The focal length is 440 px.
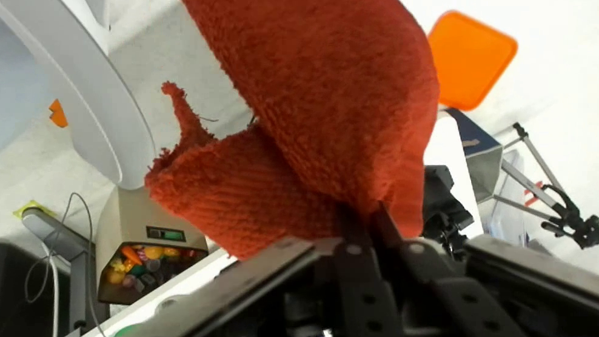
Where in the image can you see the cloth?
(328, 76)

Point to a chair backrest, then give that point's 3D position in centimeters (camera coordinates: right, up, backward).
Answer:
[105,101], at (-15.0, 5.2, -34.1)

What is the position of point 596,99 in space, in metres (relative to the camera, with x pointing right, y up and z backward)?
(1.206, 0.278, -1.862)

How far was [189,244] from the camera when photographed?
135.0 centimetres

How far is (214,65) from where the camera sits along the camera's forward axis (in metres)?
1.301

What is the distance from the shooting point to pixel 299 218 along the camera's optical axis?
0.161 meters

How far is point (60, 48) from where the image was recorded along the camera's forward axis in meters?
0.310

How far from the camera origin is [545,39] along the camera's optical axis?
159.0cm

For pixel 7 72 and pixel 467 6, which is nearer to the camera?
pixel 7 72

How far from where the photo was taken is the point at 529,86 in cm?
170.9

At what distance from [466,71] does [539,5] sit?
28.8 cm

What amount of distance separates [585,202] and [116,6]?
91.62 inches

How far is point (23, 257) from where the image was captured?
145.0 cm

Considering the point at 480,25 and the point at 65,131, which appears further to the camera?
the point at 480,25

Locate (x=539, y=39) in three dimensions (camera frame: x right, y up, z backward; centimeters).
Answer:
(82.6, 44.3, -158.0)

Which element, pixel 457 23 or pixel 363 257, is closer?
pixel 363 257

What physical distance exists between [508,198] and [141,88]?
4.602 feet

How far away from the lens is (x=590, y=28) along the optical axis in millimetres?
1622

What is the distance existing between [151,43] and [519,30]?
118.3 centimetres
